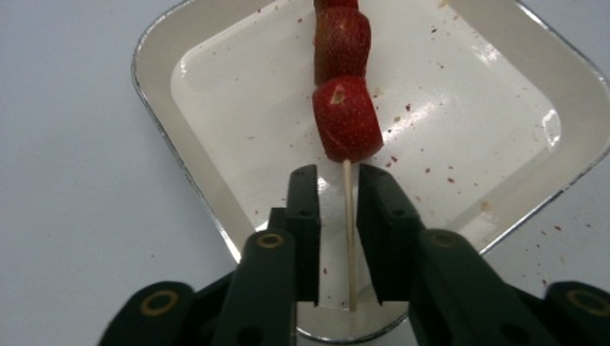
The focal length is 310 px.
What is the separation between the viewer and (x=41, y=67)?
149 millimetres

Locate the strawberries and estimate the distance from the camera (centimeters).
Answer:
(344, 120), 8.7 centimeters

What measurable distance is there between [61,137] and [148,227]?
6.1 cm

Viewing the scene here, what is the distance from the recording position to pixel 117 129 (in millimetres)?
138

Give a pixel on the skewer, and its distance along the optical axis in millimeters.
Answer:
(348,229), 99 millimeters

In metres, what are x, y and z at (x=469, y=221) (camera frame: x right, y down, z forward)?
(0.063, 0.018, 0.119)

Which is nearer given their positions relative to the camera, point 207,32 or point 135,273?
point 135,273

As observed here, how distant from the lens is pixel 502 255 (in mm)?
118

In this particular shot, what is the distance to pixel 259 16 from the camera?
151mm

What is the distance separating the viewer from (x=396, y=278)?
0.073 metres

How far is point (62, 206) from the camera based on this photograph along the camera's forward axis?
12.8cm

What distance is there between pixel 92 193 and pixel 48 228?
0.021 m

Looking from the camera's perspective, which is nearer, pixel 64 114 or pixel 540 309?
pixel 540 309

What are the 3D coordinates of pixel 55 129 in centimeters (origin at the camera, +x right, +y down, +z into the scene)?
(-11.2, -2.0, 13.9)

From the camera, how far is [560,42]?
0.123 m

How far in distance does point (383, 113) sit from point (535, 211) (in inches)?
2.57

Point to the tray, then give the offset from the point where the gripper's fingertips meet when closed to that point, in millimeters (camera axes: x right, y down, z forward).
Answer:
(173,144), offset (-58, -18, 1)

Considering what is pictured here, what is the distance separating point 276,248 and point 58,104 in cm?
14.2

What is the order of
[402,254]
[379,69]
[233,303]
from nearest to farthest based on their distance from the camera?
[233,303] < [402,254] < [379,69]

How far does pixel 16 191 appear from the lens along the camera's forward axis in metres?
0.131
